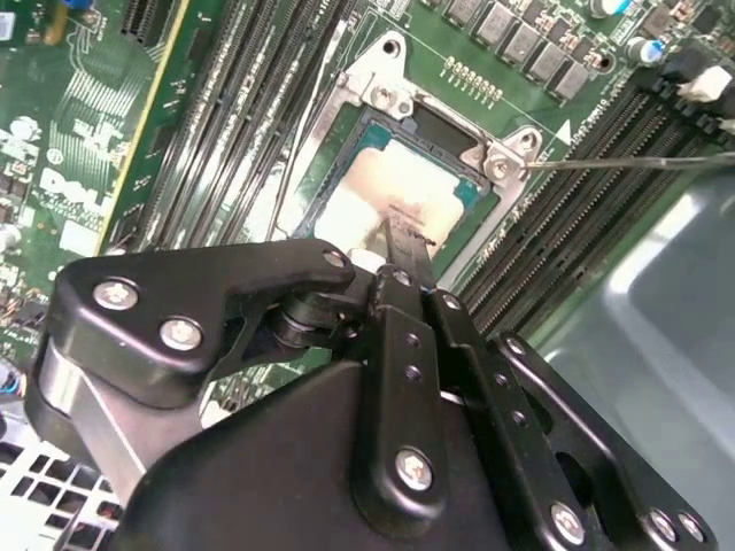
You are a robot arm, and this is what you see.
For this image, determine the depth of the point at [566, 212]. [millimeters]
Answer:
I'd estimate 167 millimeters.
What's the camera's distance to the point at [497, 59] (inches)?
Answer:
I'd say 5.7 inches.
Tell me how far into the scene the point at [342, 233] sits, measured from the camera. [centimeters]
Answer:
About 16.5 centimeters from the camera.
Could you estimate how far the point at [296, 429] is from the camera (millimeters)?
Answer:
67 millimeters, roughly.
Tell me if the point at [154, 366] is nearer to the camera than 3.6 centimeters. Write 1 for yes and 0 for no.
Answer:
0
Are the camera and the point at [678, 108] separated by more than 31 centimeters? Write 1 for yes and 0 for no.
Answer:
0
